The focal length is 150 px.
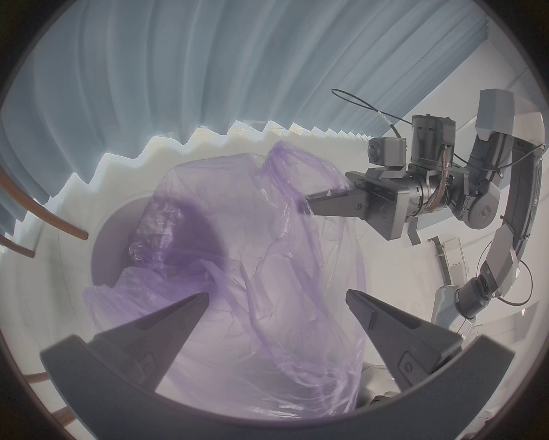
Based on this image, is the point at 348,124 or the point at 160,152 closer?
the point at 160,152

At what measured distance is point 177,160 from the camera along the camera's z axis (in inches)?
18.90

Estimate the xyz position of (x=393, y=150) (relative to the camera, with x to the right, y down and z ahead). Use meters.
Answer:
(0.117, -0.069, 0.114)

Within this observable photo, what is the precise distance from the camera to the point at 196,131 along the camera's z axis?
561mm

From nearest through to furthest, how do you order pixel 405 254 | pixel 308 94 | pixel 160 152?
pixel 160 152 < pixel 308 94 < pixel 405 254

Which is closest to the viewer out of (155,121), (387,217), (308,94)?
(387,217)

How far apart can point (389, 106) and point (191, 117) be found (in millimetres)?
1571

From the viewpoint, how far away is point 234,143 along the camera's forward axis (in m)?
0.623

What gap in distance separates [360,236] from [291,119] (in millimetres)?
761

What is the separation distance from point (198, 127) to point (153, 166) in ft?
0.869

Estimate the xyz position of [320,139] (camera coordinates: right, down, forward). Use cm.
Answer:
(33.3, -59.1, 97.9)

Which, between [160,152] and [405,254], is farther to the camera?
[405,254]

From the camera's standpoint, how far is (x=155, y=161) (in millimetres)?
440

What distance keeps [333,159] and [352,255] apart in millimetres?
645

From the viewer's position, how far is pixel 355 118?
3.191 ft

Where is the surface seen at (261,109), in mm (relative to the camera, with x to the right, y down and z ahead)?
(-60, -495, 567)

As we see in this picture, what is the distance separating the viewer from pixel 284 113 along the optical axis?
27.32 inches

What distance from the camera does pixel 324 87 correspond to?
581 millimetres

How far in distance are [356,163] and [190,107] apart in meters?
1.212

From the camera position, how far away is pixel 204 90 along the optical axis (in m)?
0.388

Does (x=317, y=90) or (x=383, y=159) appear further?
(x=317, y=90)

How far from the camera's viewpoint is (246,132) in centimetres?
68.4

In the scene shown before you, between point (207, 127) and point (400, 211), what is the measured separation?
2.307ft
